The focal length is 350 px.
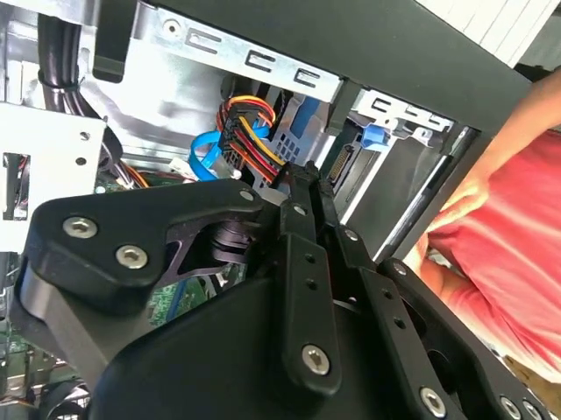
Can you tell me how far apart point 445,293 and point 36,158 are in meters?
0.82

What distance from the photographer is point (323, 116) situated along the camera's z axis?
0.20 meters

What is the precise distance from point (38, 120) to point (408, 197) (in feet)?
0.70

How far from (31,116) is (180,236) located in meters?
0.07

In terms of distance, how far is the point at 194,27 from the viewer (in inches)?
4.30

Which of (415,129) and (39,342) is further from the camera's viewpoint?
(415,129)

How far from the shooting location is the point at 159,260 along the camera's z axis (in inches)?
2.83

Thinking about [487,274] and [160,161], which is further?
[487,274]

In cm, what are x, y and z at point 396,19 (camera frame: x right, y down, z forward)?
(4.7, -7.6, 13.9)

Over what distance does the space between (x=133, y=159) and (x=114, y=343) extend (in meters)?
0.27

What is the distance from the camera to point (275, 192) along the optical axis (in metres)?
0.13

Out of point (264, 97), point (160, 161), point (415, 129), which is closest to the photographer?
point (415, 129)

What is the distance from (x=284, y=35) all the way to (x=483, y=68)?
118mm

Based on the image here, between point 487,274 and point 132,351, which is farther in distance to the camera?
point 487,274

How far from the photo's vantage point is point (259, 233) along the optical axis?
0.12 m

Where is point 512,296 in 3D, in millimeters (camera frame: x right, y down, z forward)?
(467, 176, 688)

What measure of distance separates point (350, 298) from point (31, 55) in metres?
0.20

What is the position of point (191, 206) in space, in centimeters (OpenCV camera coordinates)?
(-2.3, 0.0, 9.3)

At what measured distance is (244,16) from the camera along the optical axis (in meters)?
0.11

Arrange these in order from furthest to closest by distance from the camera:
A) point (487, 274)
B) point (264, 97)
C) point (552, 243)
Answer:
point (487, 274) → point (552, 243) → point (264, 97)

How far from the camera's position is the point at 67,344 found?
0.212 feet

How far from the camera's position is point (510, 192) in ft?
2.18

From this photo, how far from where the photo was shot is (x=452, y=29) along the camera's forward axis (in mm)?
153
